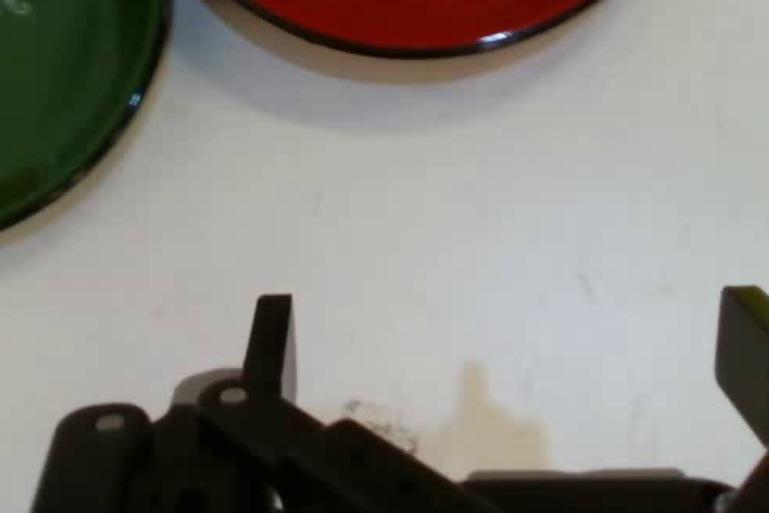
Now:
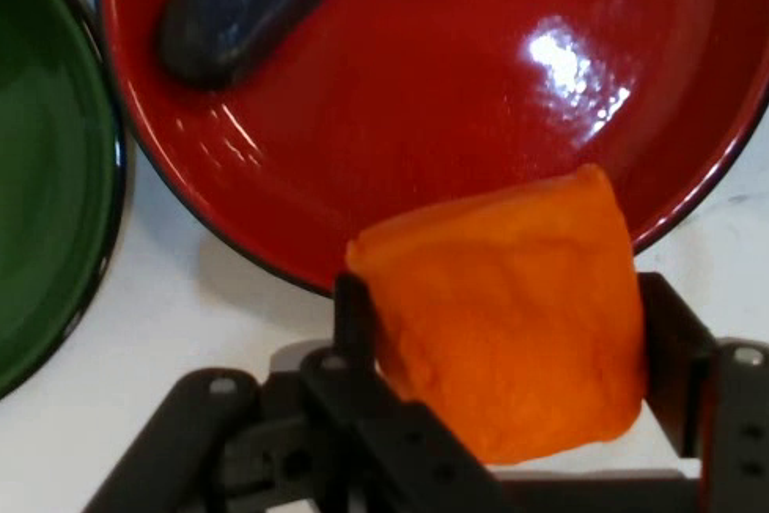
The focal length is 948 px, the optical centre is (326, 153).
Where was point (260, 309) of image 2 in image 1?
[295, 112]
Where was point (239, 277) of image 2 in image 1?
[274, 87]
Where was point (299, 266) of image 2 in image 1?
[334, 29]
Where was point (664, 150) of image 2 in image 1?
out of view
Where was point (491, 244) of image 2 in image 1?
out of view
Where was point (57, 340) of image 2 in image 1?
[114, 130]
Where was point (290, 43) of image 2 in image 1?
out of view
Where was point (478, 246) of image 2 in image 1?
out of view
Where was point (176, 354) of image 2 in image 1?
[220, 163]
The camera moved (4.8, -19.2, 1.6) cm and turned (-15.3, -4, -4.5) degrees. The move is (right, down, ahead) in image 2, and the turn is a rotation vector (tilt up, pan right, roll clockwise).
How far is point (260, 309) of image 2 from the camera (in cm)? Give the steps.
Same point in image 1: (295, 112)
Lens distortion: small
Corrected for the turn = (295, 112) rotated by (15.3, 4, 4.5) degrees = (375, -151)
Parallax in y = -151 − 309 = -460 px
Pixels from centre = -151 − 153 = -304 px
Depth = (focal length × move down − pixels from centre × move ahead) / parallax = (948 × (-19.2) − (-304) × 1.6) / (-460) = (-18201.6 − (-486.4)) / (-460) = -17715.2 / (-460) = 38.5 cm
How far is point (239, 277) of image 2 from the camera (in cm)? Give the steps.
Same point in image 1: (274, 87)
Lens distortion: small
Corrected for the turn = (274, 87) rotated by (15.3, 4, 4.5) degrees = (356, -180)
Parallax in y = -180 − 277 = -457 px
Pixels from centre = -180 − 153 = -333 px
Depth = (focal length × move down − pixels from centre × move ahead) / parallax = (948 × (-19.2) − (-333) × 1.6) / (-457) = (-18201.6 − (-532.8)) / (-457) = -17668.8 / (-457) = 38.7 cm
